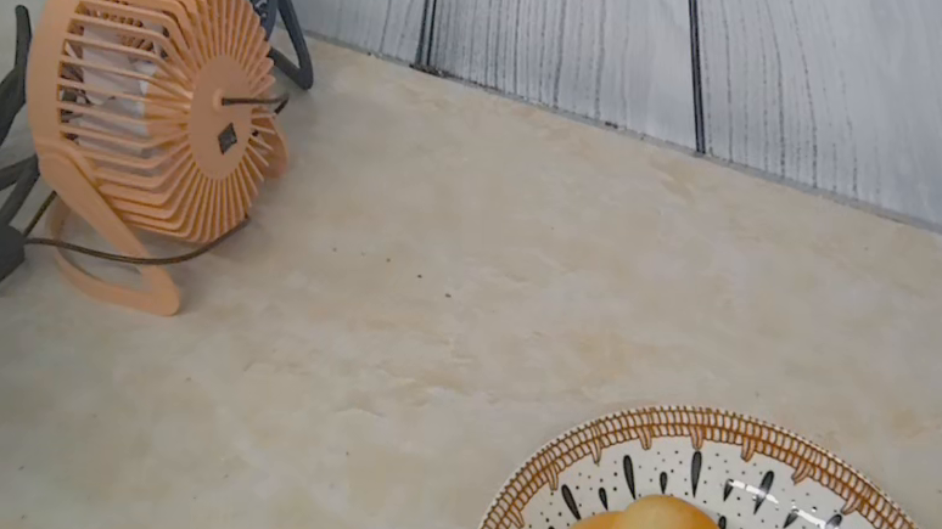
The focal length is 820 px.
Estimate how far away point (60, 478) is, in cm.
36.8
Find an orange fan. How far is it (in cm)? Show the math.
Pixel: (147, 86)
Edges: (29, 124), (274, 80)
Size in the image = sqrt((274 - 29)^2 + (124 - 80)^2) = 249 px
Real size: about 12.5 cm
Distance from the camera = focal length * real size / size in the image = 820 * 12.5 / 249 = 41.2 cm
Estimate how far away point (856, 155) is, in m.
0.549
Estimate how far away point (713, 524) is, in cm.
32.6
